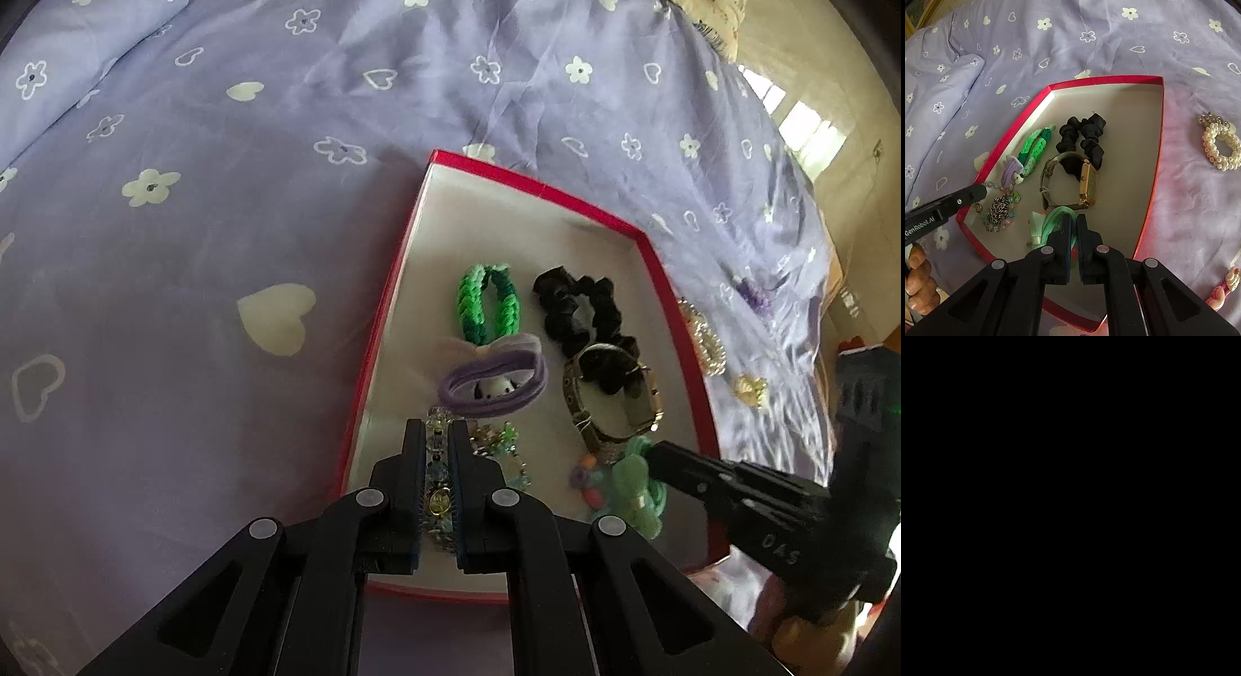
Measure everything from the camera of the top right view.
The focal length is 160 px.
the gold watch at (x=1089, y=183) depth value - 5.3 in
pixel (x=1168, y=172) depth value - 5.2 in
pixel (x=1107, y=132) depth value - 7.3 in
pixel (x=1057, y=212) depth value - 5.0 in
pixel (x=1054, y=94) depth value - 11.3 in
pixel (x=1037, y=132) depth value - 8.6 in
